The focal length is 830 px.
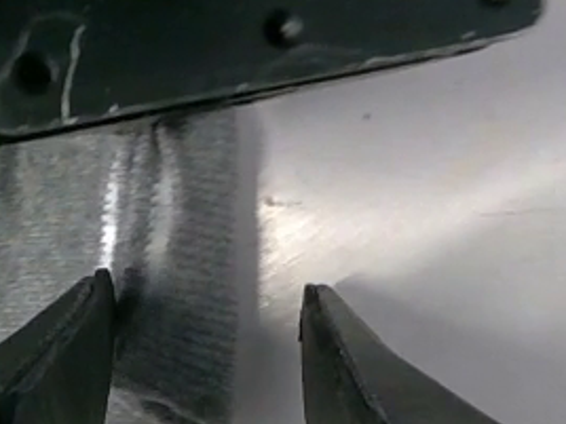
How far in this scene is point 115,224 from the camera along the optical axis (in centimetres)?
15.7

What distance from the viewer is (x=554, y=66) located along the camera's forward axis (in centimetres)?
15.2

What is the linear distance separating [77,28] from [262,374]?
0.358 feet

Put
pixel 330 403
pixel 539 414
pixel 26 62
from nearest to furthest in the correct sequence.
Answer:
pixel 26 62 < pixel 330 403 < pixel 539 414

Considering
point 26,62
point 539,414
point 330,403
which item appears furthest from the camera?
point 539,414

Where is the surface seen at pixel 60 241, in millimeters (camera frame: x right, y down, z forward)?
(-44, 6, 160)

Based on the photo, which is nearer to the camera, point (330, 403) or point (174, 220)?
point (330, 403)

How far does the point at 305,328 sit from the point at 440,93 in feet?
0.166

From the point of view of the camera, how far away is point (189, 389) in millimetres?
155

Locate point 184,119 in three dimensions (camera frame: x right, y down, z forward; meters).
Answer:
(-0.019, -0.018, 0.158)

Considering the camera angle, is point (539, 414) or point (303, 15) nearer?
point (303, 15)

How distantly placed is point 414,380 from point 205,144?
74 mm

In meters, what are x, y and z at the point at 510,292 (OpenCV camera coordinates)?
(0.041, 0.015, 0.153)

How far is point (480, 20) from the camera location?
72mm

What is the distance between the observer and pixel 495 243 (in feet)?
0.503

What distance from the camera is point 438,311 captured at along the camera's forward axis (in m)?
0.155

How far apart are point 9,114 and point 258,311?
10.4 centimetres

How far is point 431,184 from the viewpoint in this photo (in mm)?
156

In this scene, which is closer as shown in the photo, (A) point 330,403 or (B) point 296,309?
(A) point 330,403

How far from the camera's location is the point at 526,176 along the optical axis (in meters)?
0.153

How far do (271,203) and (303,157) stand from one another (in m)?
0.011

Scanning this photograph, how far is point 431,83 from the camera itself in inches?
6.15

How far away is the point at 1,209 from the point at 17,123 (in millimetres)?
107
